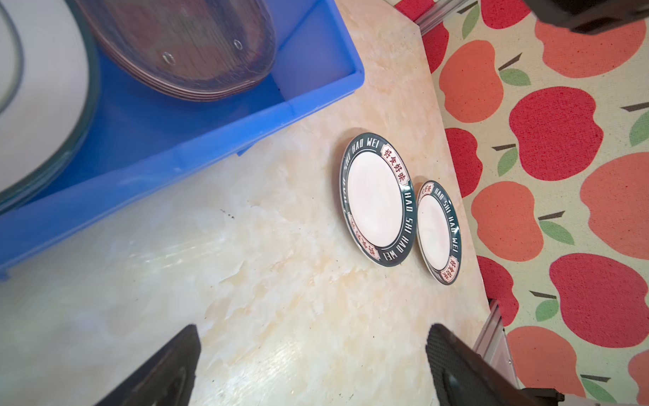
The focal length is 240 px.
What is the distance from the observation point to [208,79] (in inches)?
7.41

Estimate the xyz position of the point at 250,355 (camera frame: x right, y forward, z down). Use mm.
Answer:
(-63, 202, 122)

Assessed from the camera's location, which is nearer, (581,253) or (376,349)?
(376,349)

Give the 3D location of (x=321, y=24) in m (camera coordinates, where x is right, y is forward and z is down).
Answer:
(-0.003, 0.208, -0.148)

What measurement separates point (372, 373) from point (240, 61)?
35.5 centimetres

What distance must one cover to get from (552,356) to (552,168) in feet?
1.370

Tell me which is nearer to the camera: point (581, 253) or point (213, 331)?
point (213, 331)

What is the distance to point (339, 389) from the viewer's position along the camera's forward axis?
10.19 inches

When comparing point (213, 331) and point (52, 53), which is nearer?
point (52, 53)

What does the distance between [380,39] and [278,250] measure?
443 millimetres

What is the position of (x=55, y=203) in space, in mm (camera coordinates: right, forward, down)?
(-88, 74, 0)

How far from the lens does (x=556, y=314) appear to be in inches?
22.72

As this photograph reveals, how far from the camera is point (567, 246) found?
54.6 centimetres

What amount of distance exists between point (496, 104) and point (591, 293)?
0.435 m

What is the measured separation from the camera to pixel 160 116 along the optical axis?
0.591 ft

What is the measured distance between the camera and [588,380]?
0.557 meters

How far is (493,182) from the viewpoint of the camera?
2.038 feet

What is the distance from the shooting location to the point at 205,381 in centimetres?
17.6

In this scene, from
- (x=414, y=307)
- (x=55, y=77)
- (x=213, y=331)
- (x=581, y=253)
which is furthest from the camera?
(x=581, y=253)

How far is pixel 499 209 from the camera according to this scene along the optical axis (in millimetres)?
621

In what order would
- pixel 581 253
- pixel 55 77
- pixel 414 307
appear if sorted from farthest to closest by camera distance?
pixel 581 253 > pixel 414 307 > pixel 55 77

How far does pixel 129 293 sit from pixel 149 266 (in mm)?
18

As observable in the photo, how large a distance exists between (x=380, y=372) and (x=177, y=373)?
0.973 feet
